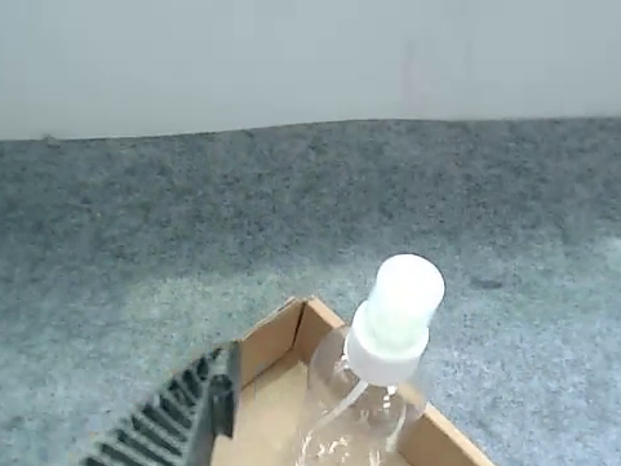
[request] What's the camera depth reading for pixel (x=394, y=192)?
a) 8 inches
b) 15 inches
[reply] b) 15 inches
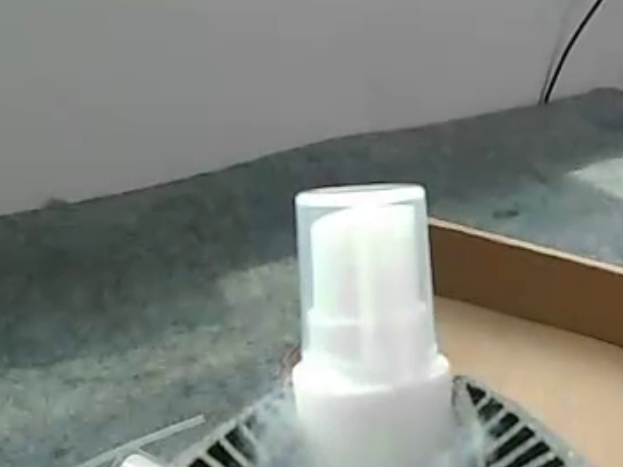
[request] What's the camera depth reading for pixel (x=546, y=164)?
a) 11 inches
b) 34 inches
c) 16 inches
d) 23 inches
[reply] d) 23 inches
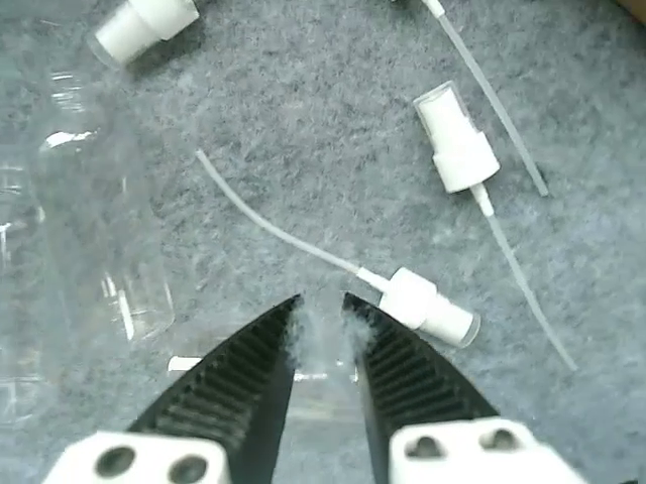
[request] What's the camera depth reading for pixel (x=109, y=26)?
a) 15 inches
b) 7 inches
[reply] b) 7 inches
